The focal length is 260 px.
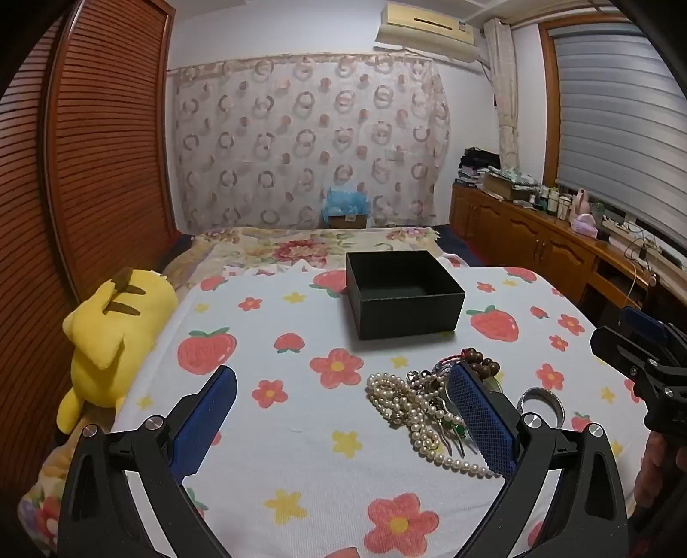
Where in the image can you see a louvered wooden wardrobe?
[95,150]

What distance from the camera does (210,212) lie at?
6.509ft

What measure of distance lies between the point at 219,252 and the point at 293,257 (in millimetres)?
358

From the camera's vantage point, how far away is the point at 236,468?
0.553ft

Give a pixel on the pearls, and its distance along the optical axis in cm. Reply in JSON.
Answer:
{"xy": [402, 404], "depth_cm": 22.3}

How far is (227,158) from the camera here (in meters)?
1.780

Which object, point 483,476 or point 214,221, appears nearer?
point 483,476

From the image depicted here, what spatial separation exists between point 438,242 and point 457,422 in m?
1.317

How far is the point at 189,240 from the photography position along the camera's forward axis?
117.4 cm

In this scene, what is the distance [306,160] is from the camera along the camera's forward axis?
6.251 ft

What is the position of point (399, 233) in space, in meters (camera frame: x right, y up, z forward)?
(0.317, 0.332, 1.446)

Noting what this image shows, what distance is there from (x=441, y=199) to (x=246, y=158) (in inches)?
67.67

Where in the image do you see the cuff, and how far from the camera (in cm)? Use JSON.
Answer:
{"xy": [544, 397], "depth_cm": 21.2}

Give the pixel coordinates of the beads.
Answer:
(483, 365)

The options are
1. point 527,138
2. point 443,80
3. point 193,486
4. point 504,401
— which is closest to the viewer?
point 504,401

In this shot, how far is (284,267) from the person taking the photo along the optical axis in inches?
40.75

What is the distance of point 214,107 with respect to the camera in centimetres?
153.3

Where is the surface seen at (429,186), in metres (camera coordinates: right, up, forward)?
(0.743, 0.918, 2.077)

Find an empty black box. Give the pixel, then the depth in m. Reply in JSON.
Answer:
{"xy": [408, 316], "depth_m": 0.296}

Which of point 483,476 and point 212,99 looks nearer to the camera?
point 483,476

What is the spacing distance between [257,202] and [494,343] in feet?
6.873

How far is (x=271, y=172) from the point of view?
190.3cm

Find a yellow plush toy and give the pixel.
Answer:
[116,335]
